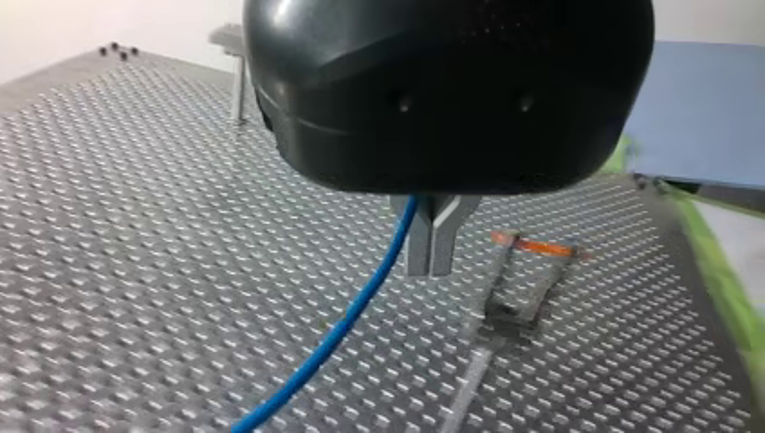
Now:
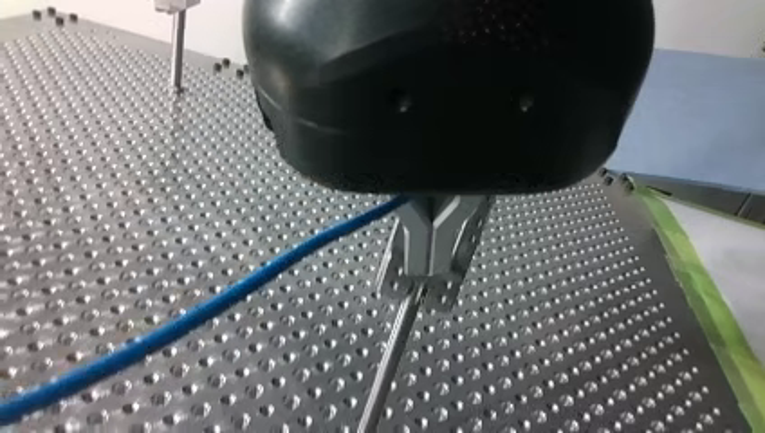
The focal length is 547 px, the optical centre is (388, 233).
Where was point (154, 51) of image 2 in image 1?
[210, 80]
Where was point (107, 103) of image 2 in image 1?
[179, 138]
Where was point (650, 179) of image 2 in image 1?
[683, 181]
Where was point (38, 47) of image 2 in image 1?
[110, 84]
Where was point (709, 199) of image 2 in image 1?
[741, 199]
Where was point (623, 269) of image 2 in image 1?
[656, 278]
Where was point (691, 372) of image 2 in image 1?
[720, 376]
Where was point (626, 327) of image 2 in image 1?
[660, 335]
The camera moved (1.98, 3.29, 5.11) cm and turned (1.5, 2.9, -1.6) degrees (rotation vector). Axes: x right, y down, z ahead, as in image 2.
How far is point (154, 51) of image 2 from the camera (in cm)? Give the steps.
Same point in image 1: (210, 80)
Lens distortion: small
Corrected for the turn = (210, 80) rotated by (-1.5, -2.9, 1.6) degrees = (184, 87)
Disparity in y = 87 − 51 = 36 px
Pixels from centre = 87 − 233 = -146 px
Depth = (focal length × move down − pixels from centre × move ahead) ÷ disparity = (547 × 3.29 − (-146) × 5.11) ÷ 36 = (1799.63 − (-746.06)) ÷ 36 = 2545.69 ÷ 36 = 70.7 cm
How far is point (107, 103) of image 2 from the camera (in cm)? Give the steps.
Same point in image 1: (179, 138)
Lens distortion: small
Corrected for the turn = (179, 138) rotated by (-1.5, -2.9, 1.6) degrees = (150, 145)
Disparity in x = 150 − 107 = 43 px
Pixels from centre = 150 − 388 = -238 px
Depth = (focal length × move right − pixels from centre × move ahead) ÷ disparity = (547 × 1.98 − (-238) × 5.11) ÷ 43 = (1083.06 − (-1216.18)) ÷ 43 = 2299.24 ÷ 43 = 53.5 cm
